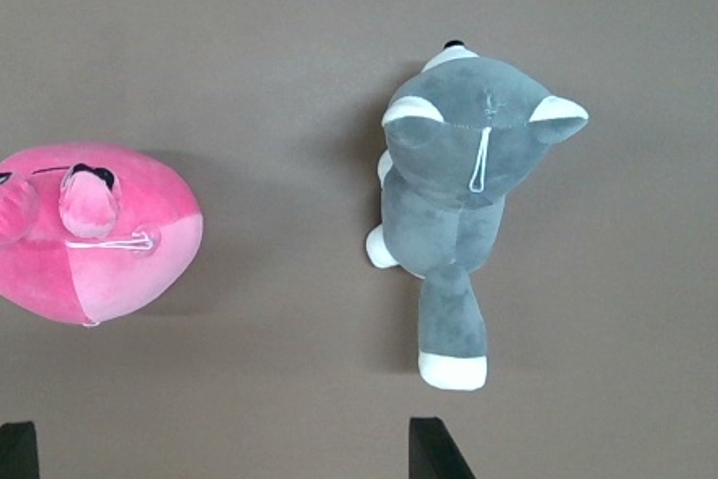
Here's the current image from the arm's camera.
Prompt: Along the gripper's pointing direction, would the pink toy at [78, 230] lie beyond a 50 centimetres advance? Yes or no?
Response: no

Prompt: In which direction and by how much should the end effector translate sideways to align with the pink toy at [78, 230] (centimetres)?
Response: Estimate: 11 centimetres left.

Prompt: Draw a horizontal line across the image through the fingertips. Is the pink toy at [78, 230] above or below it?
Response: In the image, the pink toy at [78, 230] is above the fingertips.

